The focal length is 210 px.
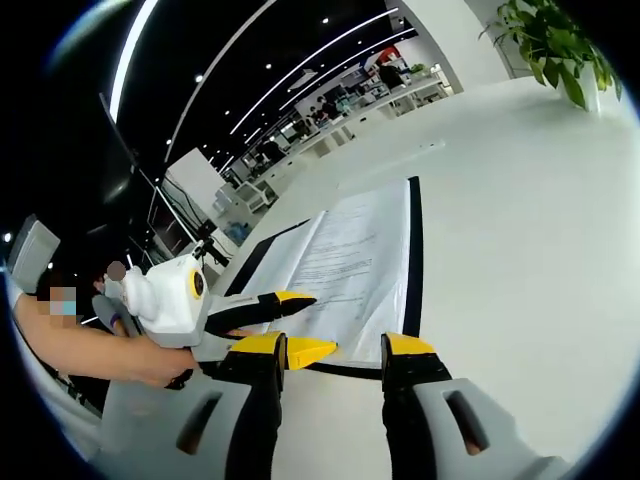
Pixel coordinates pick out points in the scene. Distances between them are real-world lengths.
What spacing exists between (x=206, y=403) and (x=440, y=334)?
0.526ft

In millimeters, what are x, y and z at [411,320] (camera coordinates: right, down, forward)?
(71, 65, 164)

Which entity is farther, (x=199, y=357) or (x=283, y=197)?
(x=283, y=197)

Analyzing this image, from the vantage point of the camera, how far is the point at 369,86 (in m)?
3.816

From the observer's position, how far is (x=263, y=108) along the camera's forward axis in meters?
4.746

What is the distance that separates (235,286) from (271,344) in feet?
1.487

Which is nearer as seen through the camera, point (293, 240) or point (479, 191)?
point (479, 191)

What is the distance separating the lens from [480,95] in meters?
0.475

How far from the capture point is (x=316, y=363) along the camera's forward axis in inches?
7.46

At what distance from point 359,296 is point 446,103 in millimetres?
841

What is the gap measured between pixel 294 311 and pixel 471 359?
194 millimetres

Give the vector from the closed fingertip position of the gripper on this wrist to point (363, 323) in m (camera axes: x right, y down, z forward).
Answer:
(0.028, 0.010, 0.056)

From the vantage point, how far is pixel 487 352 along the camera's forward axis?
0.337 feet

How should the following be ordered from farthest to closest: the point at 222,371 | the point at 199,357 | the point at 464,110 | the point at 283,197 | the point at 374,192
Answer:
the point at 283,197, the point at 464,110, the point at 374,192, the point at 199,357, the point at 222,371

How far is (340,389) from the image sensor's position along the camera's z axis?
15.4cm

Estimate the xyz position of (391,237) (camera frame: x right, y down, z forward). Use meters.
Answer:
(0.078, -0.009, 0.253)

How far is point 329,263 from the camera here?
292 millimetres

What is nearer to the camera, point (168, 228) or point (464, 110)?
point (464, 110)

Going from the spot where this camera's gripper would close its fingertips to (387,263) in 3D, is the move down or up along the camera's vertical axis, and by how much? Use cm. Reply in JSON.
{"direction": "up", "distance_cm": 4.1}

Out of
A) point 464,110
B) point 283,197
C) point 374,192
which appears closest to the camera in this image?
point 374,192

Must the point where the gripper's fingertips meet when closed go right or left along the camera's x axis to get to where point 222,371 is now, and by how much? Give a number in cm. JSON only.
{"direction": "left", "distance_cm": 4.6}

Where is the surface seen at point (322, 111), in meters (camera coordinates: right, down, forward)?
(-0.175, -3.789, 5.139)

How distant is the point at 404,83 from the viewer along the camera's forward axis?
320.8 cm

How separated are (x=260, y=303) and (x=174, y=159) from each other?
5275 mm

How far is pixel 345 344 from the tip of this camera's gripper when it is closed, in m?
0.060

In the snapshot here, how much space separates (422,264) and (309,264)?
0.567ft

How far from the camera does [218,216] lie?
4003 mm
